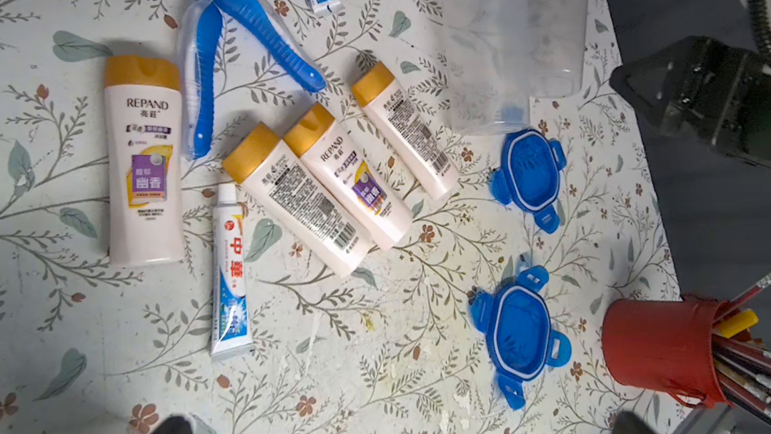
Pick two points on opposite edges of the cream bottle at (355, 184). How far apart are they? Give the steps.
Actual size ≈ 11.6 cm
Edges: (301, 119), (401, 239)
Size in pixels = √((401 - 301)² + (239 - 119)²) = 156 px
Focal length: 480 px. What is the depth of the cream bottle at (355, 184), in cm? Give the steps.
Depth = focal length × actual size / size in pixels = 480 × 11.6 / 156 = 35.7 cm
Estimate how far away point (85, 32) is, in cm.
29.7
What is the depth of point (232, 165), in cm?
32.1
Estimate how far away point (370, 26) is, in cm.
42.6
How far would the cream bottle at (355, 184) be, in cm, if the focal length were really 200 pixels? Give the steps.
Depth = focal length × actual size / size in pixels = 200 × 11.6 / 156 = 14.9 cm
